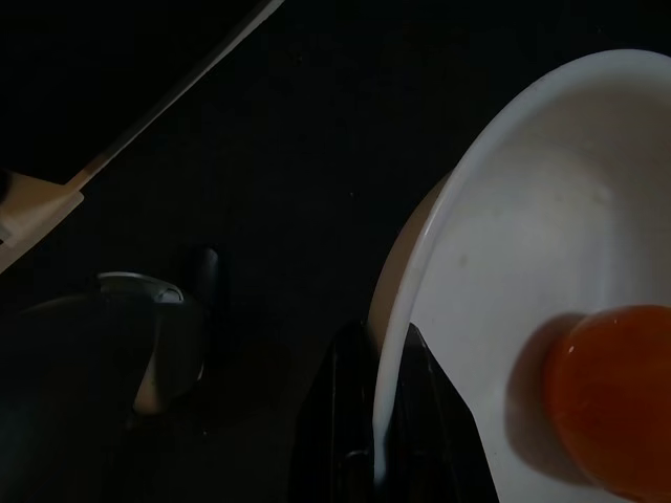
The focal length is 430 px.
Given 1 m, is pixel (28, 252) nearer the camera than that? Yes.
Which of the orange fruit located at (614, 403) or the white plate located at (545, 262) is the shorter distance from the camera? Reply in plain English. Going with the orange fruit.
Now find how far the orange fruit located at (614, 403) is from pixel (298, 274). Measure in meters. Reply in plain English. About 0.519 m apart.
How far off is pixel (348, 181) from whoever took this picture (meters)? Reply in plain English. That's 0.618 m.
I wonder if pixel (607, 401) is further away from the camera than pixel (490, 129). Yes.
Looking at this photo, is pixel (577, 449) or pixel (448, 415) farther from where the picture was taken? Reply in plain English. It would be pixel (577, 449).
